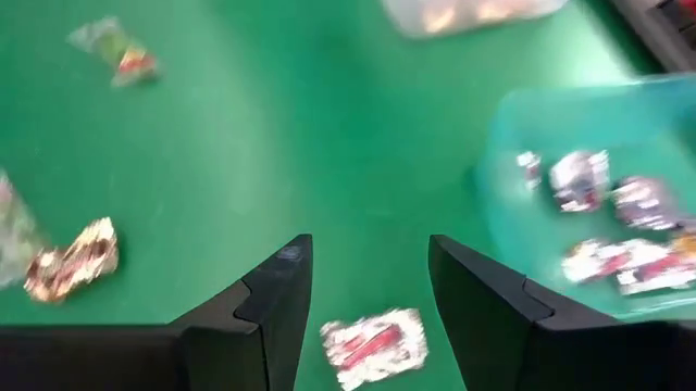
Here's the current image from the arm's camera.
Q1. In this photo, which edge of the gold-brown candy at 71,260 faces toward the silvery-red candy at 374,342: left or right?
A1. Right.

Q2. If the silvery-red candy at 374,342 were nudged slightly to the right from the camera's view, would the silvery-red candy at 374,342 and the gold-brown candy at 71,260 end up closer together or further apart?
A2. Further apart.

Q3. Suppose the image is rotated 180 degrees. Which of the silvery-red candy at 374,342 or the gold-brown candy at 71,260 would end up nearer the bottom edge?
A3. The gold-brown candy.

Q4. If you spun the picture half a turn, which of the gold-brown candy at 71,260 or the silvery-red candy at 374,342 would sit lower in the frame?
A4. The gold-brown candy.

